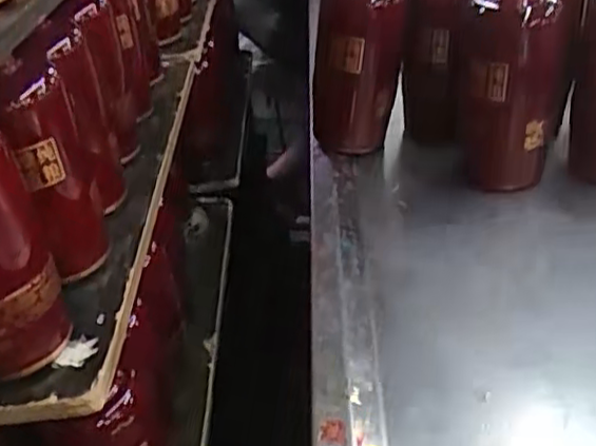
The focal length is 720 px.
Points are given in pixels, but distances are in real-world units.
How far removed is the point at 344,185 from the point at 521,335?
0.807ft

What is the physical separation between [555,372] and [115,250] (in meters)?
0.34

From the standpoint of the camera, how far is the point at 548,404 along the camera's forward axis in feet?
1.49

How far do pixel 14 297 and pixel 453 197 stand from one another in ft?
1.36

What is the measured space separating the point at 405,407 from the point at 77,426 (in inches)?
9.05

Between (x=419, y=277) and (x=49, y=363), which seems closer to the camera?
(x=49, y=363)

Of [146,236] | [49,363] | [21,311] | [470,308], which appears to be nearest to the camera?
[21,311]

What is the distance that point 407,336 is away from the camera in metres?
0.52

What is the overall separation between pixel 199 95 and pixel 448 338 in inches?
35.33

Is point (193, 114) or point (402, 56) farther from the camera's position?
point (193, 114)

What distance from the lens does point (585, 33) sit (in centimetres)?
64.1

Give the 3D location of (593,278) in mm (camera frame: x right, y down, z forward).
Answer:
(222, 42, 558)

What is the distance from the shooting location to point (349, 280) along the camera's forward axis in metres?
0.56

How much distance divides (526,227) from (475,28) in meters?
0.18

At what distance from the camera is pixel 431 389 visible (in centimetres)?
47.3

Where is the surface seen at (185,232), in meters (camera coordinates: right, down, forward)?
(-0.147, 0.012, 0.937)

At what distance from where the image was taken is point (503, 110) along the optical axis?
72.1 cm

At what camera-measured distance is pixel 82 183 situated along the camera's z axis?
54.8 cm

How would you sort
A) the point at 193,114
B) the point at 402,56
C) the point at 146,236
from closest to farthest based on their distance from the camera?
the point at 146,236
the point at 402,56
the point at 193,114

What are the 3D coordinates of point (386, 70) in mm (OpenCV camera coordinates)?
(88, -153, 727)

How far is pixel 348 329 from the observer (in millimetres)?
532

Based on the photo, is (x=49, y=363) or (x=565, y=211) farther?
(x=565, y=211)

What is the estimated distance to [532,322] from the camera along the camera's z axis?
51.8 centimetres
